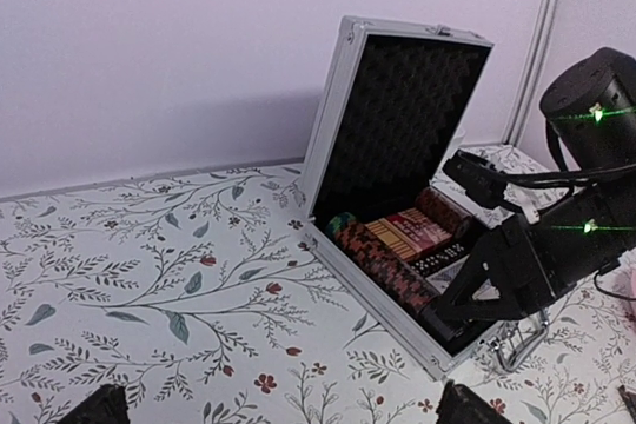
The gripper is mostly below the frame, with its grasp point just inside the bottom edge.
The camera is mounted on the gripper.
Distance from the fingertips to the silver case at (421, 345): 255 mm.
Distance from the fingertips to the lid: 337 mm.
